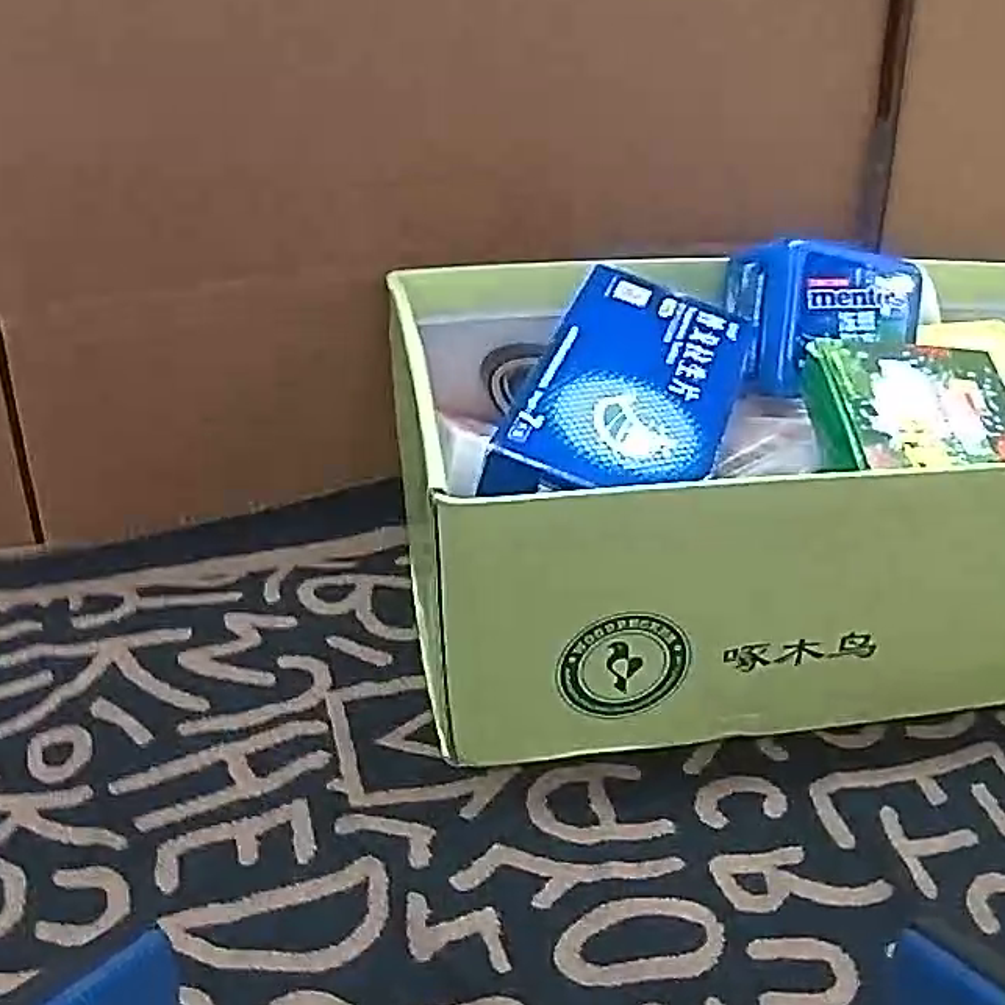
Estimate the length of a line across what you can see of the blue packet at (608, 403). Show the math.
Physical span: about 5.7 cm
Edges: (530, 372), (720, 449)
Apparent span = sqrt((720 - 530)^2 + (449 - 372)^2) = 205 px
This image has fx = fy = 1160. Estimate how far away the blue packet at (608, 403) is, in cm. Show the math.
Depth = focal length * physical span / apparent span = 1160 * 5.7 / 205 = 32.3 cm
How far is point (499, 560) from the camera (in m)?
0.277
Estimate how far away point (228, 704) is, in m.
0.340
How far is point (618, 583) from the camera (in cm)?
28.7
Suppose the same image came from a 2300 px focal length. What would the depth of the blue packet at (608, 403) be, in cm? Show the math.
Depth = focal length * physical span / apparent span = 2300 * 5.7 / 205 = 64.0 cm
